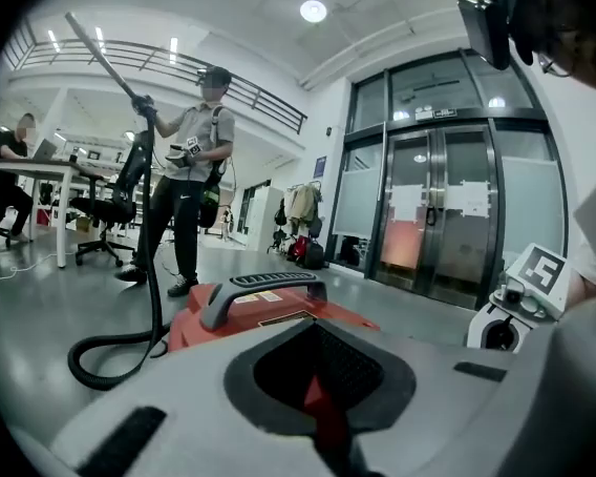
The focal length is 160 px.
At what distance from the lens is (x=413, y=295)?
1708 mm

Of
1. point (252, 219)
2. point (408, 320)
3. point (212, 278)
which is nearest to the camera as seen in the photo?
point (408, 320)

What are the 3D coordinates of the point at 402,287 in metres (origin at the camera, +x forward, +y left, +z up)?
(1.968, -1.518, -0.720)

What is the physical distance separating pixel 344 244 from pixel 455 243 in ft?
6.150

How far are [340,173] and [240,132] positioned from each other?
229.7 cm

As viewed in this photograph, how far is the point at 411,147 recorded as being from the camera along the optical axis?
1.955m

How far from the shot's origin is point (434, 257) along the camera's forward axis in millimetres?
1649

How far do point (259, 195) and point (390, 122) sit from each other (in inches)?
140.26

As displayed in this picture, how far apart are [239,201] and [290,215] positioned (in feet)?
18.132

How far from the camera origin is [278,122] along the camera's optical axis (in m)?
3.412

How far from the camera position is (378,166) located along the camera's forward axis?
8.248ft

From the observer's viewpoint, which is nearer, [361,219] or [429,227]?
[429,227]

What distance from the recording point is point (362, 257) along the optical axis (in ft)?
8.622

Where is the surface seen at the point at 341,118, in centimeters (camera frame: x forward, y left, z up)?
(290.5, -90.5, 265.5)

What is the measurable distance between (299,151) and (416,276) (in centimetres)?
366.9

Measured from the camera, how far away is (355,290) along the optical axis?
66.56 inches

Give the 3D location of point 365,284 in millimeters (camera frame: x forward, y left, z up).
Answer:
(2058, -950, -650)

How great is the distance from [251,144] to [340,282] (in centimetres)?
363.6

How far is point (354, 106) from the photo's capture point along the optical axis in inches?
119.74

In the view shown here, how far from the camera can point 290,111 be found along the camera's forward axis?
3539mm

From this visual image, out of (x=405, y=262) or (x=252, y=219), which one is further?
(x=252, y=219)

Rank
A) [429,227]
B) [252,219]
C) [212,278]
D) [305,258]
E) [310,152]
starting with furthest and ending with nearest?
[252,219], [310,152], [305,258], [429,227], [212,278]

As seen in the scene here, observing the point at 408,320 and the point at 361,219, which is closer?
the point at 408,320
